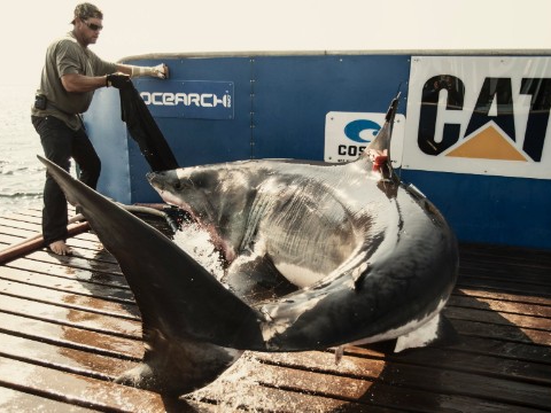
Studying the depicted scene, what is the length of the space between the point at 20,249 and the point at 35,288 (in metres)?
1.07

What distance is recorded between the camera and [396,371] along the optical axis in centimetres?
289

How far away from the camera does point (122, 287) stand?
4.21 m

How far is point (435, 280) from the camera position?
2084 mm

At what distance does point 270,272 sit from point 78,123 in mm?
3358

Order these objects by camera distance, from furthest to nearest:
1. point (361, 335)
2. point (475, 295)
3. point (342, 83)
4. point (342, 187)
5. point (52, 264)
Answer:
point (342, 83), point (52, 264), point (475, 295), point (342, 187), point (361, 335)

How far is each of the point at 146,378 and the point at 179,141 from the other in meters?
5.00

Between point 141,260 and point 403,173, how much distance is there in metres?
4.57

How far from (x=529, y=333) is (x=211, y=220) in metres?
3.06

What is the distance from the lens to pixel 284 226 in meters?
3.44

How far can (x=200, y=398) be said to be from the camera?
8.52 feet

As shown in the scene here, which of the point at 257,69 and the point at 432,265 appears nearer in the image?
the point at 432,265

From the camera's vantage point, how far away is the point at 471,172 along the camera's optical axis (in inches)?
212

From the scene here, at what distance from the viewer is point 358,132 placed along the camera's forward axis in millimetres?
5729

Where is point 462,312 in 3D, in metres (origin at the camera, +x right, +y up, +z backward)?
(1.65, -0.94, -3.70)

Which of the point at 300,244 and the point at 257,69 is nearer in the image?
the point at 300,244

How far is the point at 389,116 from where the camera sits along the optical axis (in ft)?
11.2

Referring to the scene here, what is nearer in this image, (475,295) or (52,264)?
(475,295)

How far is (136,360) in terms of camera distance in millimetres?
3003

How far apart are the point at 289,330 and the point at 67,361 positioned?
2.09 m

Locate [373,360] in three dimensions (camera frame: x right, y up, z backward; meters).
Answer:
(0.70, -1.10, -3.00)

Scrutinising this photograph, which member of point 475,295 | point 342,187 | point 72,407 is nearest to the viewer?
point 72,407

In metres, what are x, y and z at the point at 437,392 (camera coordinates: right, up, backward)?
(1.04, -1.19, -2.67)
